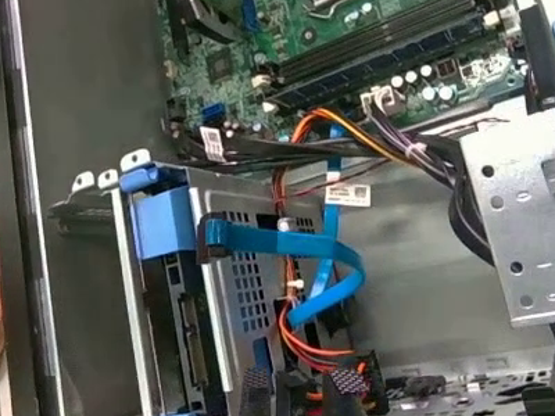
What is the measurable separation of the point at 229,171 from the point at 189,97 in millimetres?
117

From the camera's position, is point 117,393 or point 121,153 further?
point 121,153

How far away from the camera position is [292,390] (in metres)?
0.170

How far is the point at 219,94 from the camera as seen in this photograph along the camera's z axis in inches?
15.77

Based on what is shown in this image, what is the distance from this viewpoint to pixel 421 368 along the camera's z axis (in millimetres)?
340

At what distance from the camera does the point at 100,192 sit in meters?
0.273

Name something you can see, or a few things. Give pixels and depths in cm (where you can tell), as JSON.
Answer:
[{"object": "blue ribbon cable", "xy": [280, 240]}, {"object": "disk", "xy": [186, 322], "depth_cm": 23.6}]

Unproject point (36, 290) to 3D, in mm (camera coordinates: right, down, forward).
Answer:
(-114, 39, 258)

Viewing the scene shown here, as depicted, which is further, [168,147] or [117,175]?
[168,147]

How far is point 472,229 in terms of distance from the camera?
211 mm

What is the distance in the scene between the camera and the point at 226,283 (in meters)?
0.249

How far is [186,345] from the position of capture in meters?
0.237

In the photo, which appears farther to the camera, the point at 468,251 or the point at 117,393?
the point at 468,251

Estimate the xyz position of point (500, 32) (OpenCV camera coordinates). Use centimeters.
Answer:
(12.7, -10.0, 31.0)

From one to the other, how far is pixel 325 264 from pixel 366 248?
0.061 meters

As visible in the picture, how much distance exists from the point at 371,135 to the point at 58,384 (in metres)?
0.194

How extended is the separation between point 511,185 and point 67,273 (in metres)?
0.230

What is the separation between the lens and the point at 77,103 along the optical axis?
0.318m
